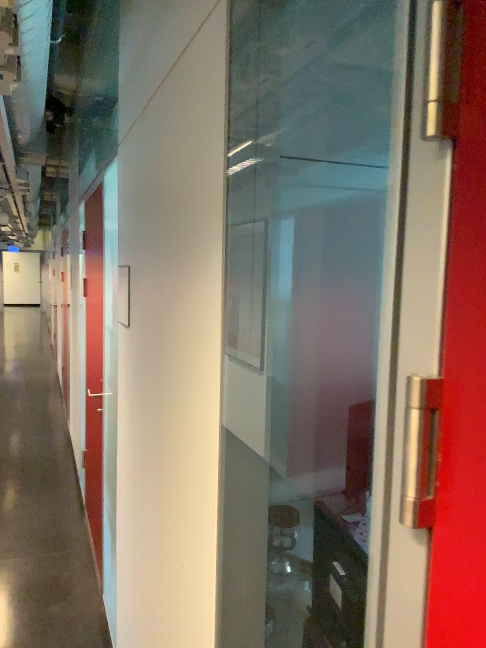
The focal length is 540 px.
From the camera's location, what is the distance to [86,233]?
9.48ft

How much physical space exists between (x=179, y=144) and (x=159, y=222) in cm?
25

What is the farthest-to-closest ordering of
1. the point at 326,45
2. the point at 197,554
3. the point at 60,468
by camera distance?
the point at 60,468 → the point at 326,45 → the point at 197,554

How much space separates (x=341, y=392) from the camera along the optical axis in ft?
7.48

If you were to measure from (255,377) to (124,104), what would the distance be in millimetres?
1429

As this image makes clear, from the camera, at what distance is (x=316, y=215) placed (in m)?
0.95

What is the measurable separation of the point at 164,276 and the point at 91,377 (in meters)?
1.86

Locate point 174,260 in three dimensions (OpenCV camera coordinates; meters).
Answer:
(-0.15, -0.13, 1.23)

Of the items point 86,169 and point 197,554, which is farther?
point 86,169

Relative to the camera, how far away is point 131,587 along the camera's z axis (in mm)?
1977

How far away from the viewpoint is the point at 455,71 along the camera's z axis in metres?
0.40

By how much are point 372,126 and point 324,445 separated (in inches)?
51.8

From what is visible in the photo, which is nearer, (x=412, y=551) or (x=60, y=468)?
(x=412, y=551)

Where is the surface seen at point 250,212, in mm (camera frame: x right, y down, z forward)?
(14, -174, 897)

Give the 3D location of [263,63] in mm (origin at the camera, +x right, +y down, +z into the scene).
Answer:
(35, -418, 886)

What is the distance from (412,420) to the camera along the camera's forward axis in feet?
1.38

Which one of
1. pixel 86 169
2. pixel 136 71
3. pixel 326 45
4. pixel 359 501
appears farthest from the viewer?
pixel 86 169

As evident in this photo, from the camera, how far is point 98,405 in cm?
305

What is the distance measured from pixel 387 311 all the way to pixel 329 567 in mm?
870

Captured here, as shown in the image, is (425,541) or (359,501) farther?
(359,501)

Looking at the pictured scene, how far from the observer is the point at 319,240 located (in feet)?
3.15

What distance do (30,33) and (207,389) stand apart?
1.84m

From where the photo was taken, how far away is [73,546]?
3.23 meters
